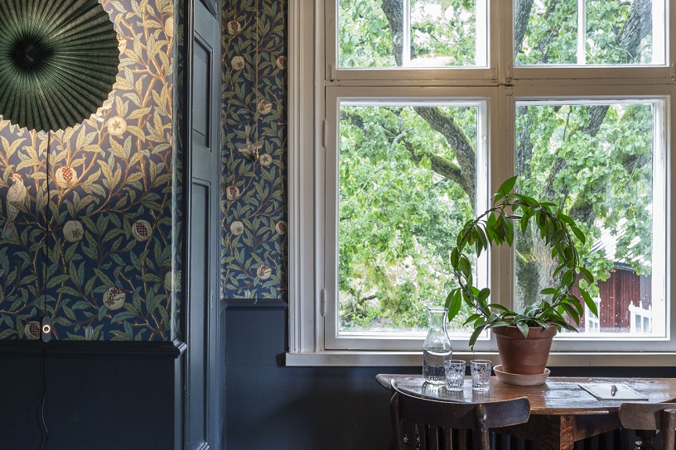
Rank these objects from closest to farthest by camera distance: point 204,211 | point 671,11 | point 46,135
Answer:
1. point 46,135
2. point 204,211
3. point 671,11

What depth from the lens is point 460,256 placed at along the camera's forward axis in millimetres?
3301

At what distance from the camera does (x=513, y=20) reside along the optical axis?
349 centimetres

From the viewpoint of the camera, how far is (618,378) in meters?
3.33

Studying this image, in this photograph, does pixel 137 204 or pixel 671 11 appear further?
pixel 671 11

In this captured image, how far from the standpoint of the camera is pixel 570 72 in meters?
3.47

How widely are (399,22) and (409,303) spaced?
1219 mm

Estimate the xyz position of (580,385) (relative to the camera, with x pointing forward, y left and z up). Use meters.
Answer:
(3.11, -0.89, -0.59)

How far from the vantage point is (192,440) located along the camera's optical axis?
282cm

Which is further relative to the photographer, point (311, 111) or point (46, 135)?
point (311, 111)

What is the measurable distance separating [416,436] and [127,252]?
3.63 ft

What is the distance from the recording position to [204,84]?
9.83ft

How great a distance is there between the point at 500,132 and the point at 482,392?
113cm

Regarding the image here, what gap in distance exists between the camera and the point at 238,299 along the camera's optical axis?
346 cm

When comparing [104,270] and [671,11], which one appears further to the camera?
[671,11]

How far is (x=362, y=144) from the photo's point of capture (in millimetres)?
3510

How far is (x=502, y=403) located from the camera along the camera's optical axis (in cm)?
263

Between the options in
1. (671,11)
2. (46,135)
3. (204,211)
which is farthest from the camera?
(671,11)

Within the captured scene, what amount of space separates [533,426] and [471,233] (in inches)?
30.5

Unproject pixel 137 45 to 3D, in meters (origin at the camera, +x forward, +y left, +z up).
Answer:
(2.37, 0.60, 0.54)

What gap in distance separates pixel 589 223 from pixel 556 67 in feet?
2.25

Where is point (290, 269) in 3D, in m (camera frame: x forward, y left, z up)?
(3.46, 0.20, -0.19)

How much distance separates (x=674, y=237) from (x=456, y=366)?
1.20 m
